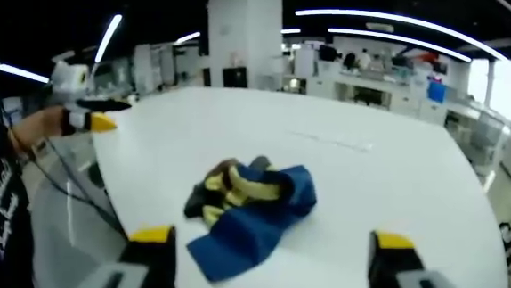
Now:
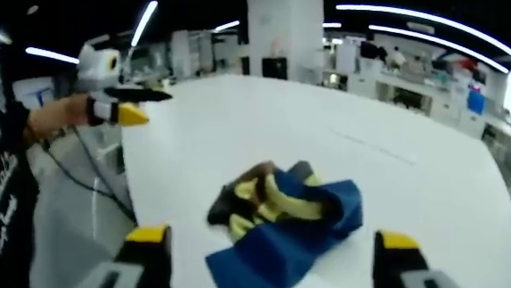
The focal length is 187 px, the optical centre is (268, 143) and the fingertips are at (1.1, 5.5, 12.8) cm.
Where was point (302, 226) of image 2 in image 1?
[265, 207]
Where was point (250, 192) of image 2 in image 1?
[218, 184]
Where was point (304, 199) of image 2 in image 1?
[263, 182]
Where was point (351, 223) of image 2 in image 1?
[305, 199]
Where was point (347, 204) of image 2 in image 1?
[298, 182]
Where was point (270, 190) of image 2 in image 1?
[235, 179]
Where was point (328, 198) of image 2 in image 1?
[283, 179]
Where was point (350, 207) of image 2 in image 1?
[301, 185]
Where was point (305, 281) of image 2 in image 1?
[275, 254]
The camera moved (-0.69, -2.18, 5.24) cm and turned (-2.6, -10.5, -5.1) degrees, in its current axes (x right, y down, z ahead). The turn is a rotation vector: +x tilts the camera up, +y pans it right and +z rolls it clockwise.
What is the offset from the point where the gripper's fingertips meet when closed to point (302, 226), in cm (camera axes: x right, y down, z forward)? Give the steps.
Same point in image 1: (265, 207)
Lens distortion: too large to triangulate
Depth by eye ≈ 23.1 cm
Right of the camera ≈ 4.5 cm
Down from the camera ≈ 11.2 cm
From the fingertips = (right, down, depth) - fingertips = (4.5, 11.2, 23.1) - (1.1, 5.5, 12.8) = (3.4, 5.7, 10.3) cm
If I closed now, would that point be between the fingertips? no
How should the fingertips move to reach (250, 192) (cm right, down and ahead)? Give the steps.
Same point in image 1: (218, 184)
Lens distortion: small
Corrected for the turn = (218, 184) rotated by (2.6, 10.5, 5.1) degrees = (251, 171)
Shift in y = 171 - 192 = -21 px
Pixels from centre = 171 - 143 = 28 px
Depth = (focal length * move down - pixels from centre * move ahead) / shift = (187 * (-2.18) - 28 * 5.24) / (-21) = (-407.66 - 146.72) / (-21) = -554.38 / (-21) = 26.4 cm
Right of the camera ≈ -2.7 cm
Down from the camera ≈ 7.0 cm
From the fingertips = (right, down, depth) - fingertips = (-2.7, 7.0, 26.4) - (1.1, 5.5, 12.8) = (-3.8, 1.5, 13.6) cm
If I closed now, would that point be between the fingertips? no
